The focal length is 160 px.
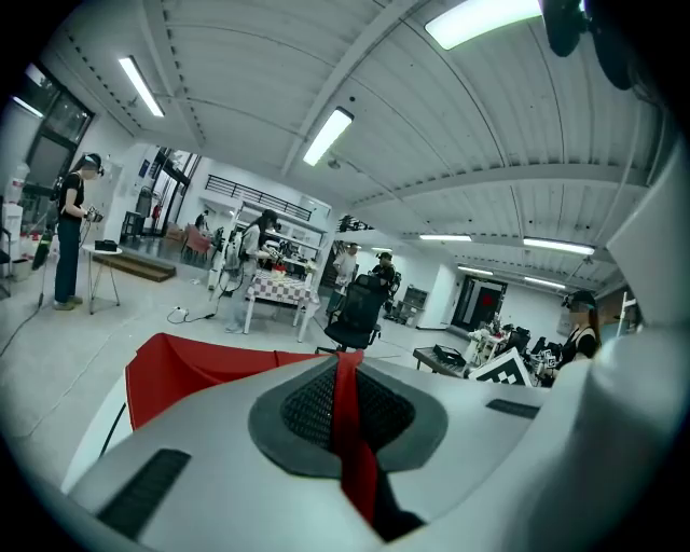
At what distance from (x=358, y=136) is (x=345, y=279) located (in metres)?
2.388

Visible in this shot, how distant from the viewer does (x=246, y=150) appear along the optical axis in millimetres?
2466

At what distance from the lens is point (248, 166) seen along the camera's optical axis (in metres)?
2.769

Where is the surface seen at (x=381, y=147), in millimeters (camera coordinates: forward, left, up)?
(1780, -545, 1722)

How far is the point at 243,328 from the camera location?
6.036 feet

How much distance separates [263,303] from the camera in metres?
3.014

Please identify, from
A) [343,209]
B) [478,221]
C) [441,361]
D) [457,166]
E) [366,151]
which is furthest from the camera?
[343,209]

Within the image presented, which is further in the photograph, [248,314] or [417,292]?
[417,292]

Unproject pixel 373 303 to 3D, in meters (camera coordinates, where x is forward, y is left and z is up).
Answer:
(1.975, -0.417, -0.330)

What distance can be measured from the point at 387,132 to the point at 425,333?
16.213 ft

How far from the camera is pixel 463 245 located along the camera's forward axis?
149.43 inches

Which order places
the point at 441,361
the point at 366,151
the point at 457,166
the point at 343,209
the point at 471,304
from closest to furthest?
the point at 441,361 → the point at 457,166 → the point at 366,151 → the point at 343,209 → the point at 471,304

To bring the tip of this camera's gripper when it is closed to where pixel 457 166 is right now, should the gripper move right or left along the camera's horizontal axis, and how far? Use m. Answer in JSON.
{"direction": "right", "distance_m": 1.495}

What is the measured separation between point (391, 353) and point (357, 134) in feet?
11.032

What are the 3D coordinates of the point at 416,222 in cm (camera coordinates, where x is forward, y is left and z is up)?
(374.6, -192.7, 137.0)

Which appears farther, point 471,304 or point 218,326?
point 471,304

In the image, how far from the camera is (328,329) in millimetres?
1736

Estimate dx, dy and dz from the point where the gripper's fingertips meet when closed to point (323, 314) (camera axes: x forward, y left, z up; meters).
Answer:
(3.469, 0.366, -0.785)

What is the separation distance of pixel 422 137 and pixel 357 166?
1.227 meters

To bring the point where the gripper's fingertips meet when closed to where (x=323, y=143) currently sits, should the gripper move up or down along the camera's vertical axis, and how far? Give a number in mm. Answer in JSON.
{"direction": "up", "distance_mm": 1602}

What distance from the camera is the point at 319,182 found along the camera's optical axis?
10.907 feet

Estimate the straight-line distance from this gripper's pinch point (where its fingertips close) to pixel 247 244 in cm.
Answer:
188.2

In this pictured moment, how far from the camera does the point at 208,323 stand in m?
1.654

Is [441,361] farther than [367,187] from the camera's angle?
No

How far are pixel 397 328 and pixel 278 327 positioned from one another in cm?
331.4

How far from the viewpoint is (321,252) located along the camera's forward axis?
3.648 meters

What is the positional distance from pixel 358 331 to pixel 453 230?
3.328 metres
